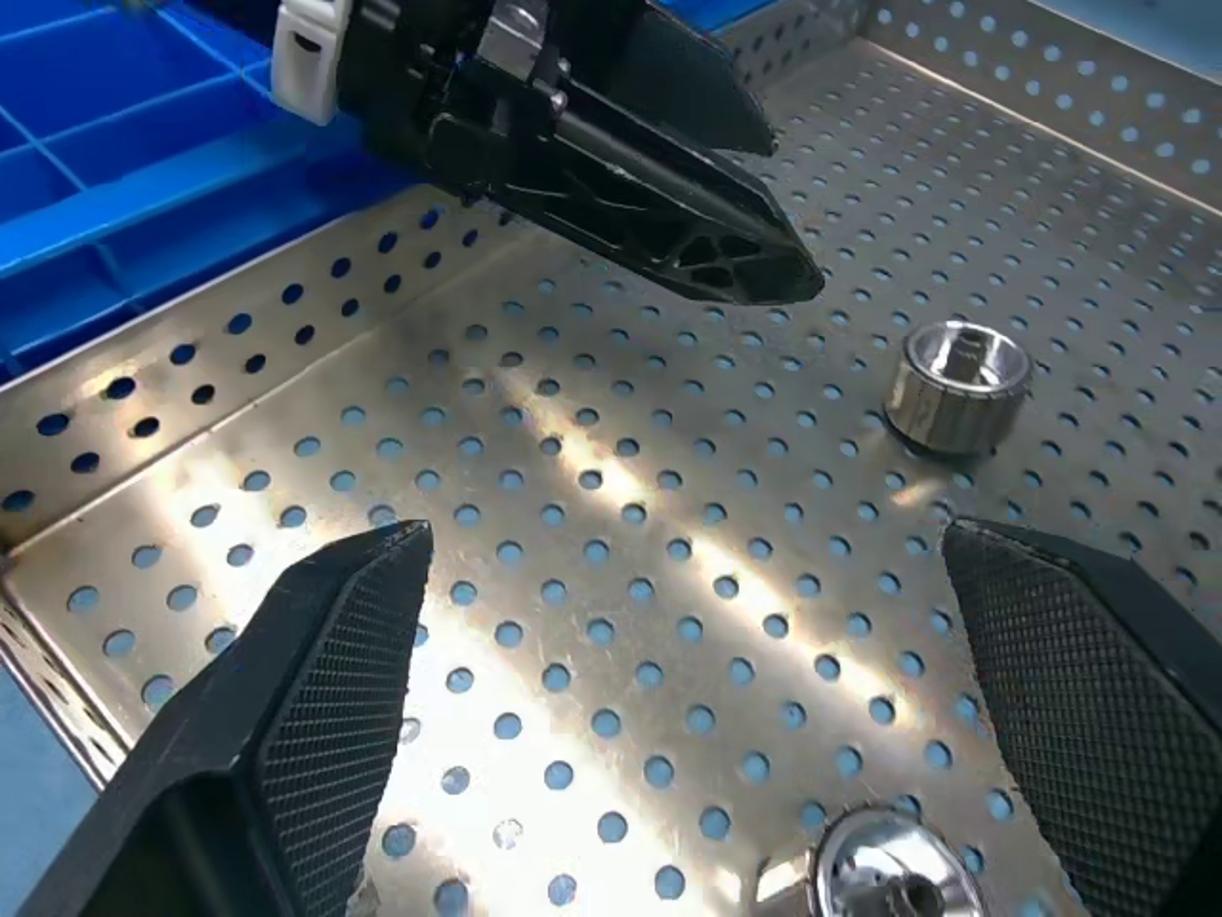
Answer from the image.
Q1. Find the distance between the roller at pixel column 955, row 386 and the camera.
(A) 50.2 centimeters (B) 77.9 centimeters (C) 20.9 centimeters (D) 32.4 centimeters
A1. (C) 20.9 centimeters

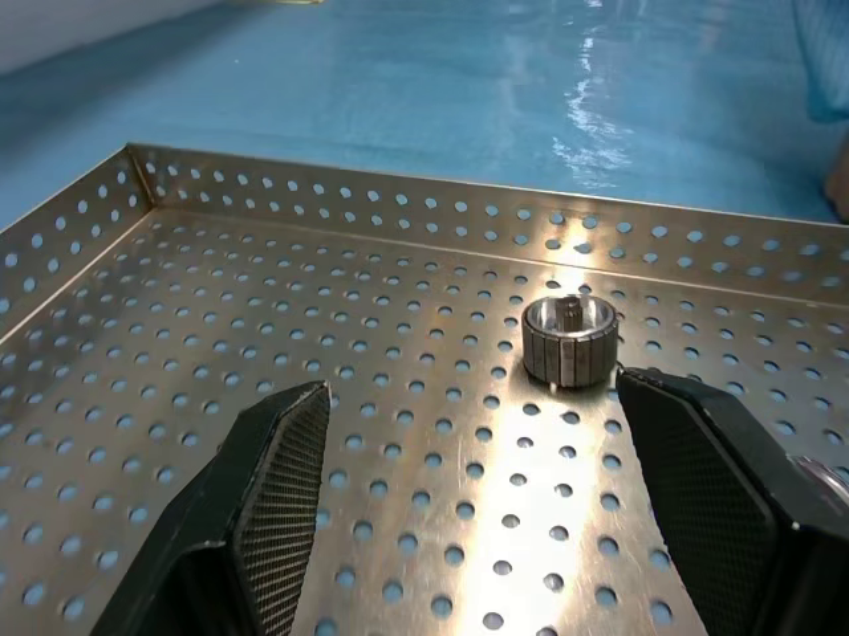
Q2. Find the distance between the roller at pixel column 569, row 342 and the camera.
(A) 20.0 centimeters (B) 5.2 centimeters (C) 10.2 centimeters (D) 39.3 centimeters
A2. (A) 20.0 centimeters

